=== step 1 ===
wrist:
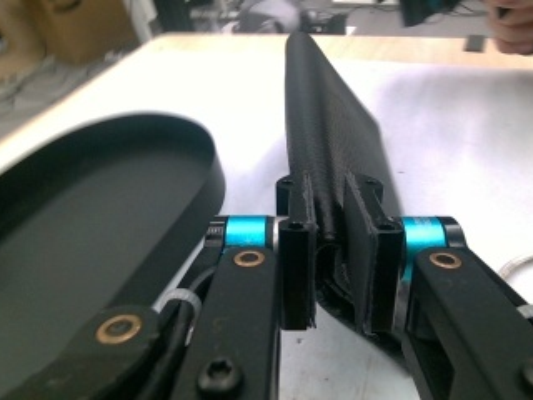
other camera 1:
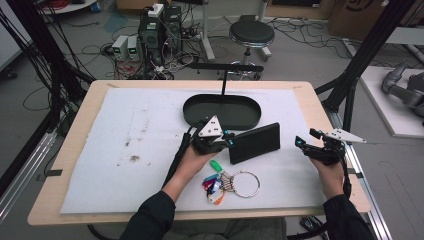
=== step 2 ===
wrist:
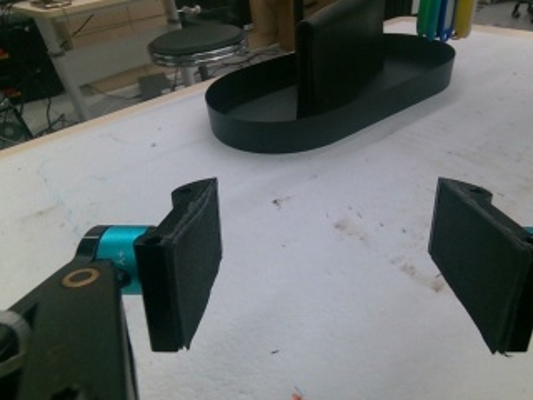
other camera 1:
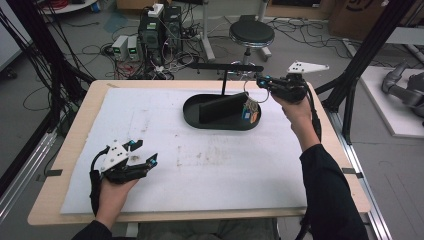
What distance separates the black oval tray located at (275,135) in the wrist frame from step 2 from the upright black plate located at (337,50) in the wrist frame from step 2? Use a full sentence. The distance of the black oval tray located at (275,135) in the wrist frame from step 2 from the upright black plate located at (337,50) in the wrist frame from step 2 is about 10 centimeters.
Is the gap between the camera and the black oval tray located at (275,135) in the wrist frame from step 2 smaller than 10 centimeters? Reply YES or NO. NO
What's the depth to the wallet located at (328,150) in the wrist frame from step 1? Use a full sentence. The wallet located at (328,150) in the wrist frame from step 1 sits 15 centimeters from the camera.
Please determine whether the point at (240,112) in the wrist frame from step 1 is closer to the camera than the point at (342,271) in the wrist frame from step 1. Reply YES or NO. NO
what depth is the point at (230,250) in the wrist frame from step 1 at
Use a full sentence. From where the picture was taken, the point at (230,250) in the wrist frame from step 1 is about 8 centimeters away.
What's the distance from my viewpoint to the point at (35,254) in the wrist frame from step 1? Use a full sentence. The camera sees the point at (35,254) in the wrist frame from step 1 at a depth of 24 centimeters.
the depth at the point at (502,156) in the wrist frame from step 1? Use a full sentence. From the look of it, the point at (502,156) in the wrist frame from step 1 is 24 centimeters from the camera.
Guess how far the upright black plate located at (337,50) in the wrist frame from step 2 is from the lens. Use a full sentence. The upright black plate located at (337,50) in the wrist frame from step 2 appears at a camera distance of 32 centimeters.
